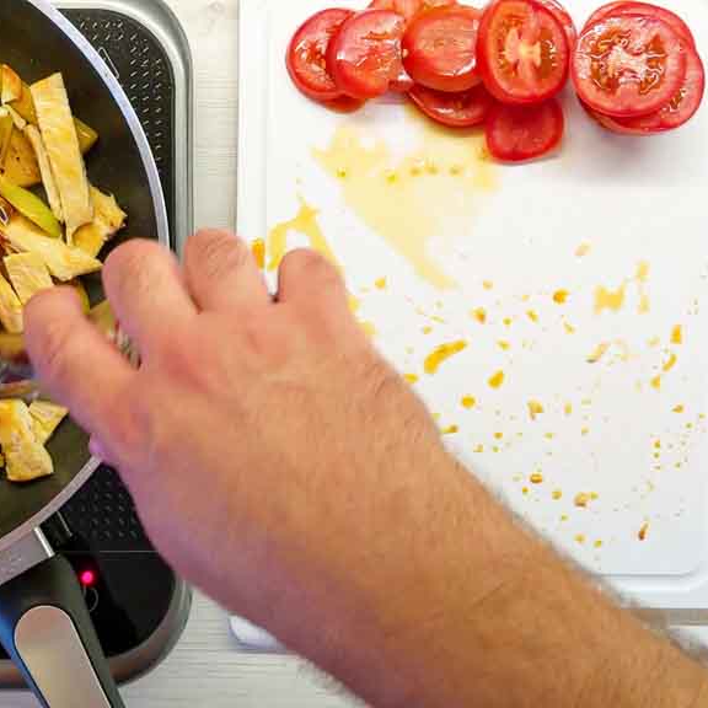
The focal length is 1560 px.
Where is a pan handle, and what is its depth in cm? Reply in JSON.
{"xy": [46, 625], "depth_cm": 71.9}
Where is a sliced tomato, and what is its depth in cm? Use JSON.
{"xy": [628, 64], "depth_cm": 78.4}
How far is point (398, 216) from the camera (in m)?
0.812
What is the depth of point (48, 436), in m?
0.756
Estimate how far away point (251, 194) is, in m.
0.817
